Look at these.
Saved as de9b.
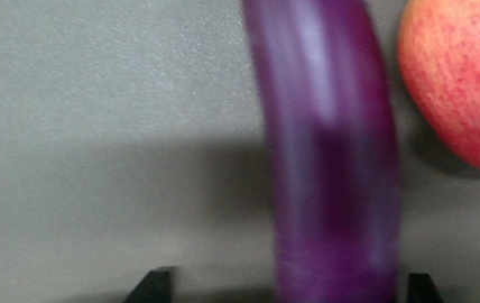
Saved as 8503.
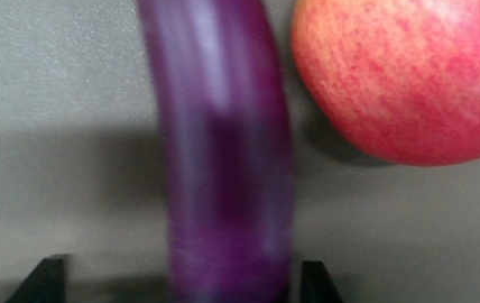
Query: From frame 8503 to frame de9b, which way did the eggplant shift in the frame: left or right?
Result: right
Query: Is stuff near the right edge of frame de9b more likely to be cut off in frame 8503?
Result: no
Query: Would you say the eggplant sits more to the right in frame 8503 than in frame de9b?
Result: no
